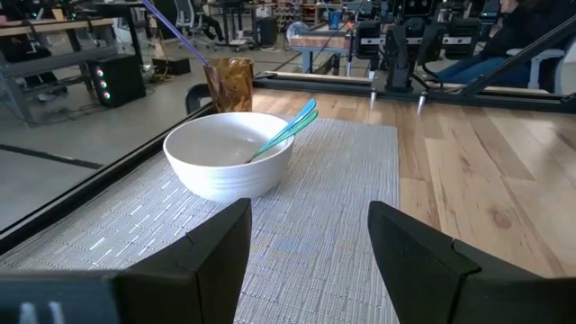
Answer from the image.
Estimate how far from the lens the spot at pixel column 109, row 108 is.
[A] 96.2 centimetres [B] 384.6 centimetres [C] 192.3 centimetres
[B]
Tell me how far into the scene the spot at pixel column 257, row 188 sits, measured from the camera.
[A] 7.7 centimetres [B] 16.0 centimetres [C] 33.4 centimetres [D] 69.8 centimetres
[C]
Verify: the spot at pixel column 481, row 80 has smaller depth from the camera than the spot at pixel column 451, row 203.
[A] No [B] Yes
[A]
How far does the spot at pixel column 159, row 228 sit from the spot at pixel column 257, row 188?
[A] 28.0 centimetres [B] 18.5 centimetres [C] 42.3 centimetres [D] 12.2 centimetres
[D]
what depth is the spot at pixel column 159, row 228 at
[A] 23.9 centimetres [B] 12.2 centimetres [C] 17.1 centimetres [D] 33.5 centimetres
[D]
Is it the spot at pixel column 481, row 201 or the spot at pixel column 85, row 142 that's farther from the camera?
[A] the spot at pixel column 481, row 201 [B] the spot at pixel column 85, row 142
[B]
